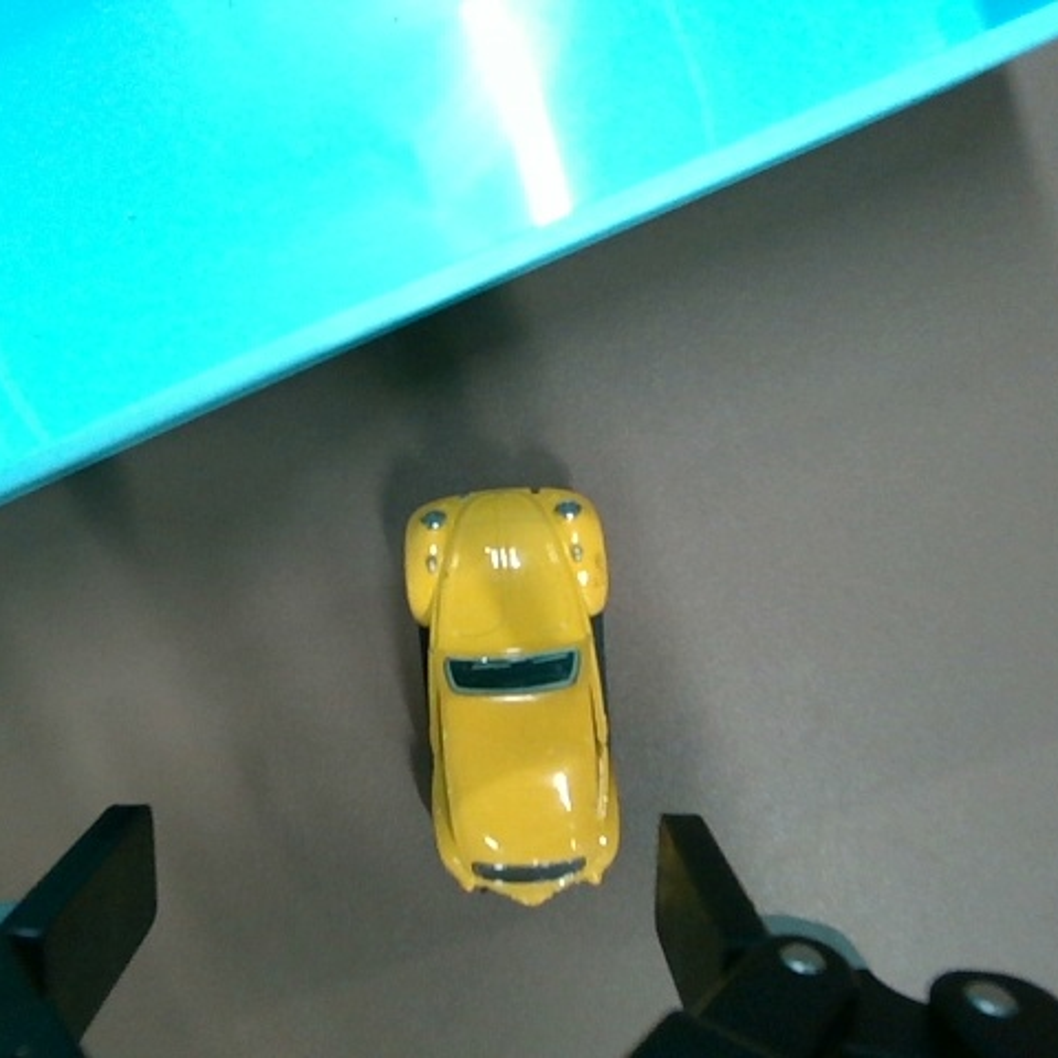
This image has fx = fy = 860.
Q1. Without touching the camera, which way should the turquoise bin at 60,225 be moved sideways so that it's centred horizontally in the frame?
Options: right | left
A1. right

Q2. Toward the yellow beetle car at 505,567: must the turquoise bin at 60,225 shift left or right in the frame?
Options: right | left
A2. right

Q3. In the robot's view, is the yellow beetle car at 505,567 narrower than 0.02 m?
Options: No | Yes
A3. No

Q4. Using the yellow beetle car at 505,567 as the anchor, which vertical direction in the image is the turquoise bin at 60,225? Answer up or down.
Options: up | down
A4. up

